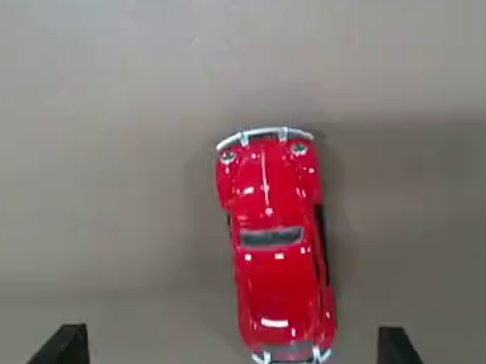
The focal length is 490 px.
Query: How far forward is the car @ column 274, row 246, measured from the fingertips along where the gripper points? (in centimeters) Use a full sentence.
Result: In the pointing direction, the distance still to close between the jaws and the car @ column 274, row 246 is 4.6 centimeters.
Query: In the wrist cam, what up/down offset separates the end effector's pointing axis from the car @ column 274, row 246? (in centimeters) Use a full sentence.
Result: For the arm to point straight at the car @ column 274, row 246, its up/down shift in the gripper's own frame is 1.6 centimeters up.
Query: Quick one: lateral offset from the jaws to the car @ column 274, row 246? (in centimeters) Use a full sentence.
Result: The arm's lateral step to align the jaws with the car @ column 274, row 246 is 1.2 centimeters to the right.
